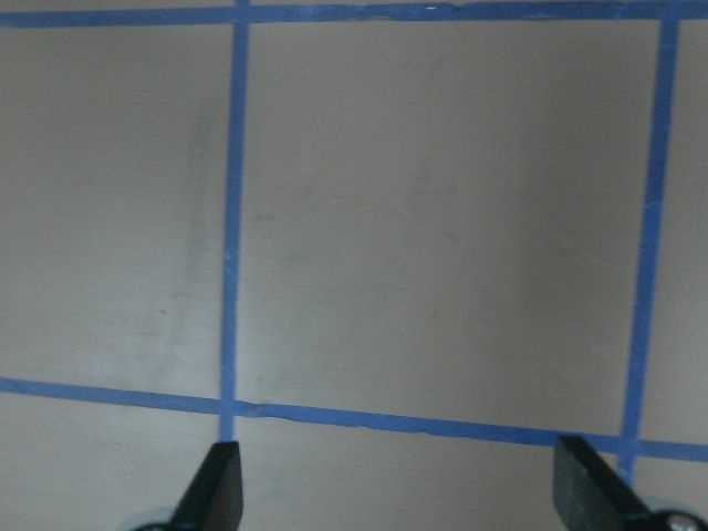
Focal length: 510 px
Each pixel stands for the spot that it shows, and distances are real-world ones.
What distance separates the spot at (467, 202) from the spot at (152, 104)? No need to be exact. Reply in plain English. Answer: Between the spot at (467, 202) and the spot at (152, 104), the distance is 20 cm.
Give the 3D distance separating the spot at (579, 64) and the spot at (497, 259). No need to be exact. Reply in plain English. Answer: The vector from the spot at (579, 64) to the spot at (497, 259) has a length of 11 cm.
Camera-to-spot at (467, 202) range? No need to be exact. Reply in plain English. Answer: The range from the camera to the spot at (467, 202) is 29 cm.
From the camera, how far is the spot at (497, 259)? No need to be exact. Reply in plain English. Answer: From the lens, the spot at (497, 259) is about 29 cm away.
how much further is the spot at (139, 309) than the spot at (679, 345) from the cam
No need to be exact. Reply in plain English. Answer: From the viewpoint, the spot at (139, 309) is farther than the spot at (679, 345) by approximately 4 cm.
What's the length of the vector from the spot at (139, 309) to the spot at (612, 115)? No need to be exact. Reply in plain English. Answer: distance from the spot at (139, 309) to the spot at (612, 115) is roughly 30 cm
